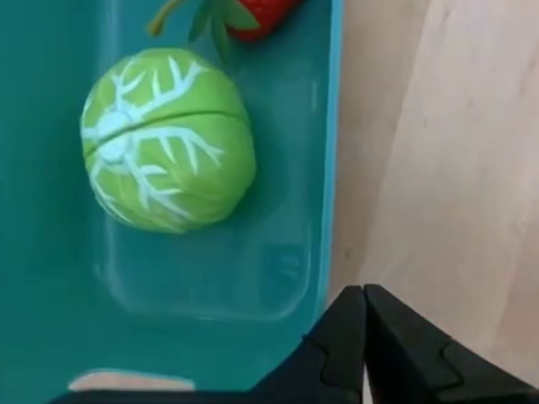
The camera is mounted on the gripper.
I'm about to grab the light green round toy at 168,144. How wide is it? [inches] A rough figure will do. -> 2 in
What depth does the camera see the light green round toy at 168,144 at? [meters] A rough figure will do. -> 0.12 m
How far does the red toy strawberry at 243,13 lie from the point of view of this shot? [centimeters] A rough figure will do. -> 14 cm
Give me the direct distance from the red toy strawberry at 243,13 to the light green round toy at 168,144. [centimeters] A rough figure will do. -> 5 cm
